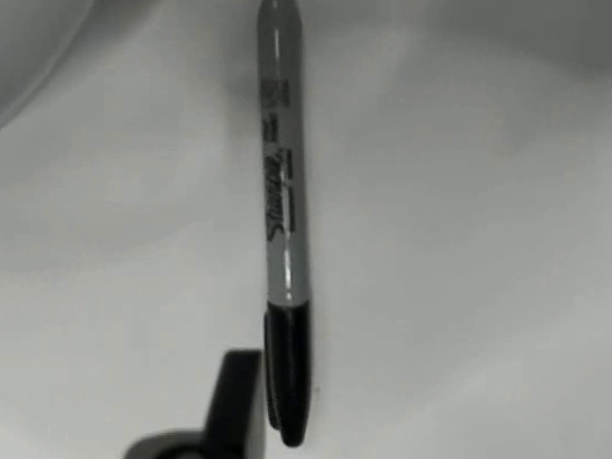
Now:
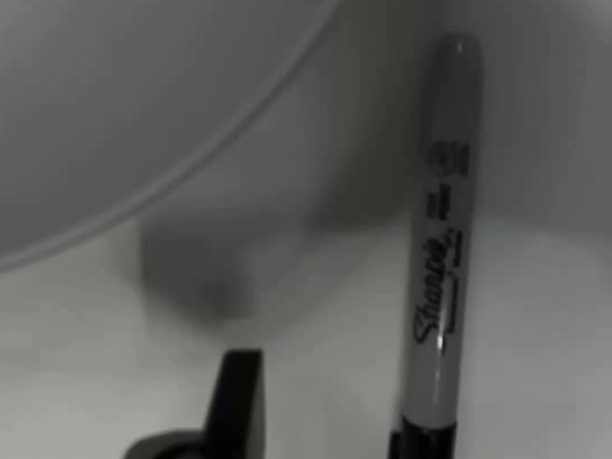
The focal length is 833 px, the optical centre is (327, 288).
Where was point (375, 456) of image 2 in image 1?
[252, 338]
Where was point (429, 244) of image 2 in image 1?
[267, 161]
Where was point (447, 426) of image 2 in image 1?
[301, 305]
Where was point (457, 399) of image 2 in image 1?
[308, 286]
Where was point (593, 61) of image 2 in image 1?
[388, 8]
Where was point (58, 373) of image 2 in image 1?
out of view
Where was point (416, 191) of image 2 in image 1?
[256, 119]
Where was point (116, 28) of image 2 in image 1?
out of view
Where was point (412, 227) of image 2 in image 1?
[257, 149]
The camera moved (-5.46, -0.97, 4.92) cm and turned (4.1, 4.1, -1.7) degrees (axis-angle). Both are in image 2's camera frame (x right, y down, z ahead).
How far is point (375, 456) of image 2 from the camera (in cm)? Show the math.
Same point in image 1: (252, 338)
Lens distortion: small
With the camera's turn undone = (252, 338) rotated by (-4.1, -4.1, 1.7) degrees = (188, 396)
Parallax in x = 188 - 375 = -187 px
Pixels from centre = 188 - 327 = -139 px
Depth = (focal length · move right - pixels from centre · move ahead) / parallax = (833 · (-5.46) - (-139) · 4.92) / (-187) = (-4548.18 - (-683.88)) / (-187) = -3864.3 / (-187) = 20.7 cm
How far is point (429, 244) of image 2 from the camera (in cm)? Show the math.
Same point in image 1: (267, 161)
Lens distortion: small
With the camera's turn undone = (267, 161) rotated by (-4.1, -4.1, 1.7) degrees = (210, 218)
Parallax in x = 210 - 429 = -219 px
Pixels from centre = 210 - 327 = -117 px
Depth = (focal length · move right - pixels from centre · move ahead) / parallax = (833 · (-5.46) - (-117) · 4.92) / (-219) = (-4548.18 - (-575.64)) / (-219) = -3972.54 / (-219) = 18.1 cm
